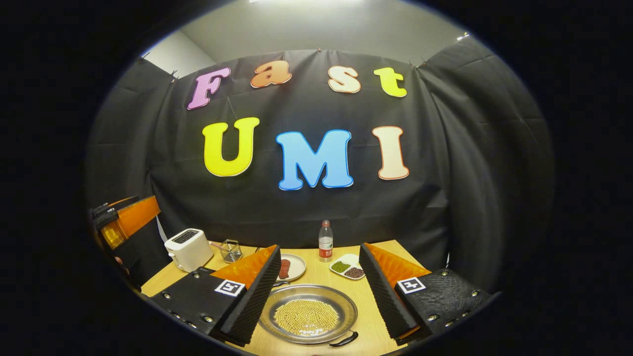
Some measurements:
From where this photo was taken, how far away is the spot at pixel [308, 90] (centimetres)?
67.4
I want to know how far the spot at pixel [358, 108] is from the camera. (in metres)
0.688
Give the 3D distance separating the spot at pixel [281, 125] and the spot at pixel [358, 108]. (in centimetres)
39.2
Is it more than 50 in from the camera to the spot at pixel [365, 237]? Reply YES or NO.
NO
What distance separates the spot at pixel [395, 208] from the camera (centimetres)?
72.1
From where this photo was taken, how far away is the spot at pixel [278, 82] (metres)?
0.663
